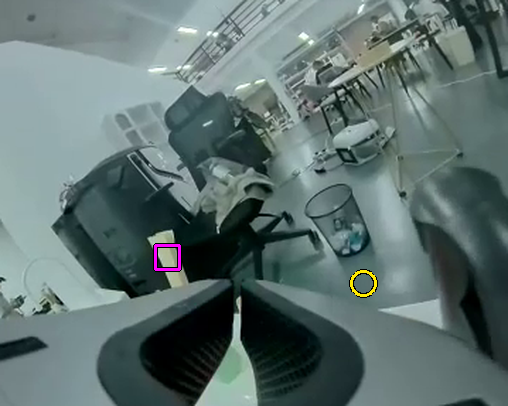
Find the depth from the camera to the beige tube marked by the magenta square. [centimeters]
About 25cm.
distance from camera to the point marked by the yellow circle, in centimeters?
About 85cm.
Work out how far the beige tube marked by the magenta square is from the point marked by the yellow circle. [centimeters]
About 86cm.
